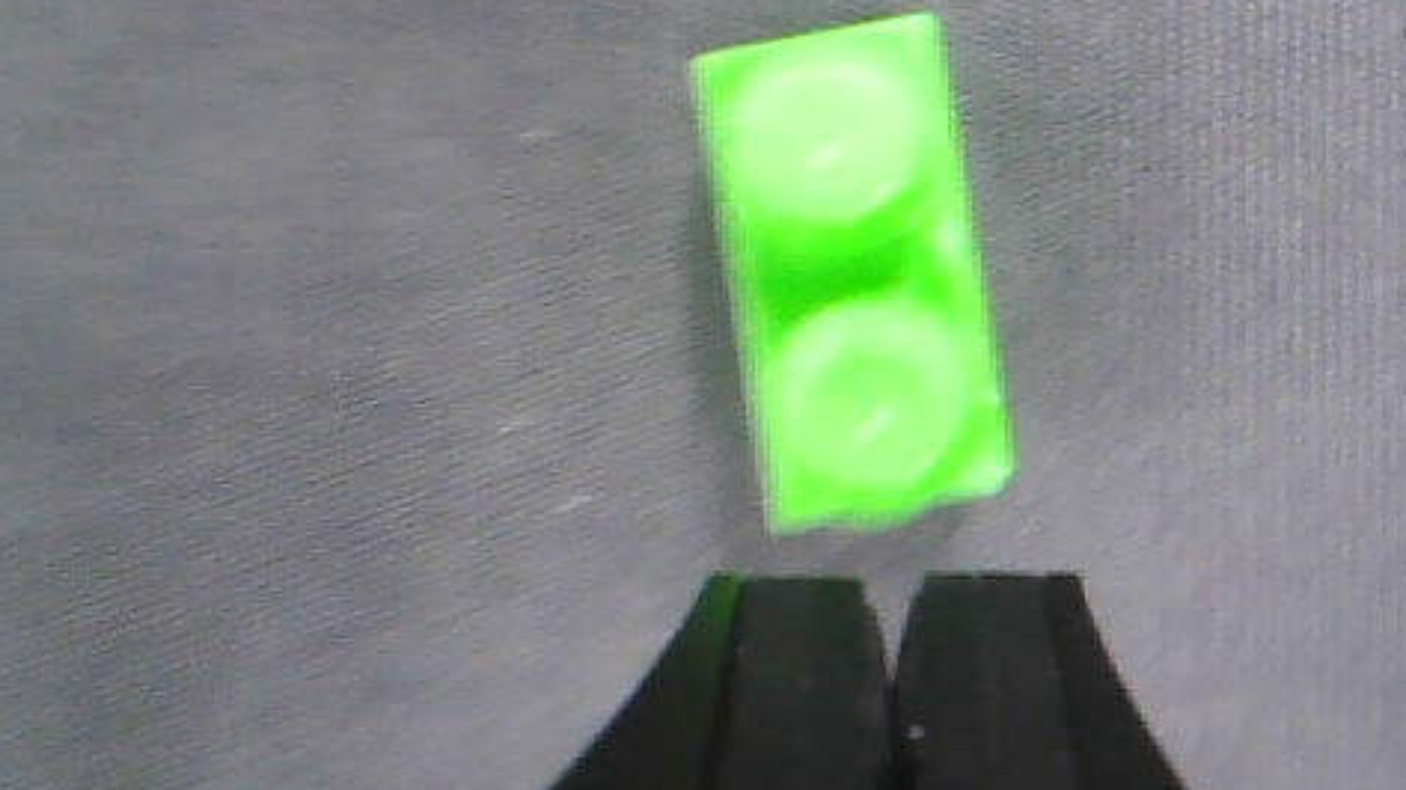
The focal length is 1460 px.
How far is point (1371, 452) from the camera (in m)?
0.233
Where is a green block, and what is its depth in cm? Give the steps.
Position in the image: (830, 132)
Edges: (812, 34), (896, 520)
Span in the image = √((896 - 812)² + (520 - 34)²) = 493 px
True span ≈ 6.2 cm
Distance = focal length · true span / span in the image = 1460 · 6.2 / 493 = 18.4 cm
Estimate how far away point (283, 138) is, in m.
0.225
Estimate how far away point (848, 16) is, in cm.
22.8
